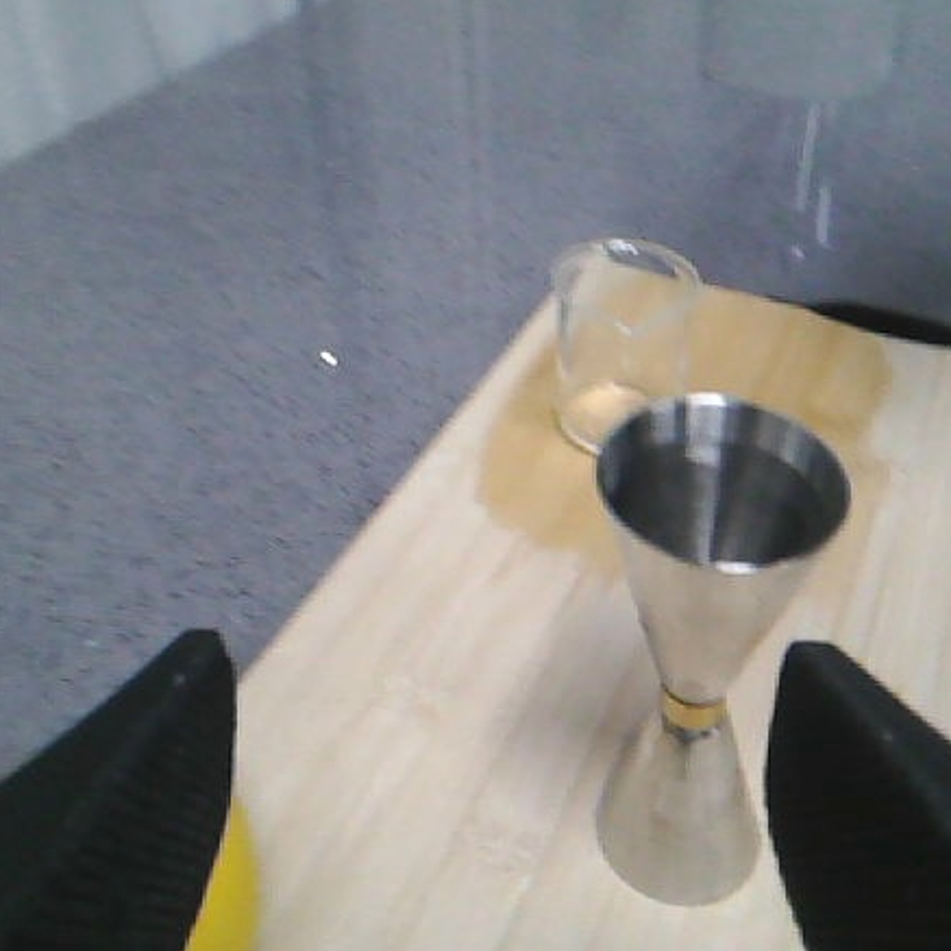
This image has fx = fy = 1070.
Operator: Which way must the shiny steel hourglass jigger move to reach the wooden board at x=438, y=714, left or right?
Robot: left
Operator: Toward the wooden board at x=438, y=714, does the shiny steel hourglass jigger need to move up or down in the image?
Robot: down
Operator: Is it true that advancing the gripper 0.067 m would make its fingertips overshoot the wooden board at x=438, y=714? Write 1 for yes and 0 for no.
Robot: 0
